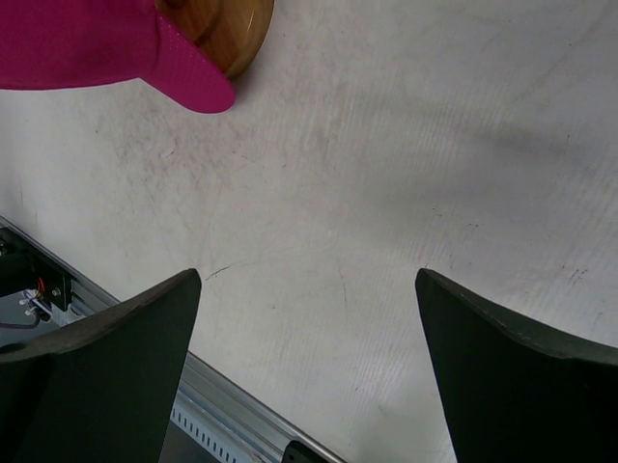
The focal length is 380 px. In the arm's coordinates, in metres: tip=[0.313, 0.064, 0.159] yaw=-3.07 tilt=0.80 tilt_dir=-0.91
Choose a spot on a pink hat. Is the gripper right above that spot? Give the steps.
Pink hat: pixel (61, 43)
Spot straight below the gripper: (412, 216)
Error right in the picture ~ -0.138 m
Error up in the picture ~ 0.102 m
Picture right, in the arm's axes = (cos(yaw), sin(yaw)) = (cos(-3.07), sin(-3.07)) = (-0.997, -0.072)
Picture up, in the arm's axes = (-sin(yaw), cos(yaw)) = (0.072, -0.997)
Move = error right * picture right + error up * picture up = -0.138 * (-0.997, -0.072) + 0.102 * (0.072, -0.997) = (0.145, -0.092) m
Target = tip + move = (0.313, 0.064) + (0.145, -0.092) = (0.458, -0.028) m
Length of the move = sqrt(0.145**2 + (-0.092)**2) = 0.172 m
Lined up (within 0.02 m)? 0.172 >= 0.02, so no
